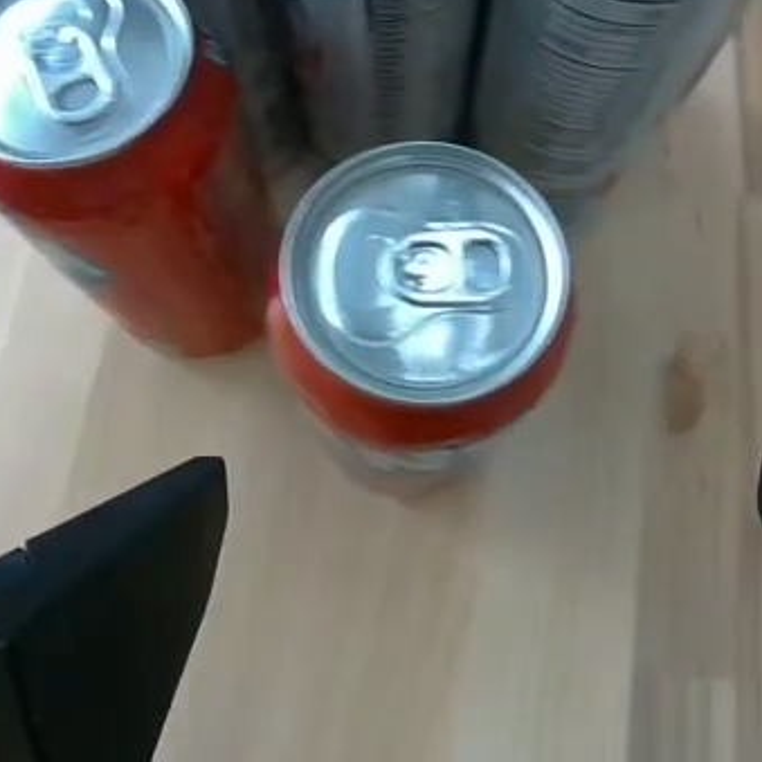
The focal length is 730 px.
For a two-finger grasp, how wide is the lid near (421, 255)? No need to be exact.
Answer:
Approx. 2 inches
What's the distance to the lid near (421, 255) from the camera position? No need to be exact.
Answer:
Approx. 6 inches
